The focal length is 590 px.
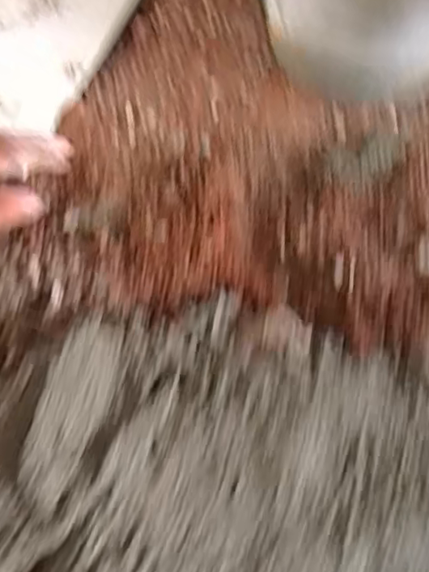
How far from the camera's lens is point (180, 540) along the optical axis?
0.43 m

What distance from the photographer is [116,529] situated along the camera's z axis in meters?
0.44

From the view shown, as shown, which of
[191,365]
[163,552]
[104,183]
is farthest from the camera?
[104,183]

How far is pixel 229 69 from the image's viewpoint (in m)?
0.60

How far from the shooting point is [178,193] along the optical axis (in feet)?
1.80

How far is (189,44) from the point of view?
610 millimetres

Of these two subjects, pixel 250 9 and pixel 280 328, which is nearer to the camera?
pixel 280 328

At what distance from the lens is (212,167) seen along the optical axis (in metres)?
0.56

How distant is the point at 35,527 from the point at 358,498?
23.2cm

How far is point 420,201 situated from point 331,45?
0.540 ft

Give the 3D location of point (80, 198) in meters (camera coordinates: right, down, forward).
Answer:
(-0.124, -0.082, 0.552)

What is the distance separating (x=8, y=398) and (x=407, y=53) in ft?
1.43

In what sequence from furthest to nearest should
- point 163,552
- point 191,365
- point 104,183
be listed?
point 104,183, point 191,365, point 163,552

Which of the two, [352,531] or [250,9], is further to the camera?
[250,9]

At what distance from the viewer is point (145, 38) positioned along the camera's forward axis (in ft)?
2.03

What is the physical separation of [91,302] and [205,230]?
117mm

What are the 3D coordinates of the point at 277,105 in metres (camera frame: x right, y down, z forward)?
(0.065, -0.187, 0.597)

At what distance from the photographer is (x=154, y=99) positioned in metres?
0.59

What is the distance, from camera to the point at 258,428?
45.9cm

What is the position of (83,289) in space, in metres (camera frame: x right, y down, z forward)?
(-0.112, 0.002, 0.518)

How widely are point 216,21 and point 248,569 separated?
51.3 cm

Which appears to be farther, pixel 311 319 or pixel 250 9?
pixel 250 9

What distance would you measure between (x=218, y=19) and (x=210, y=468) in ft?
1.47
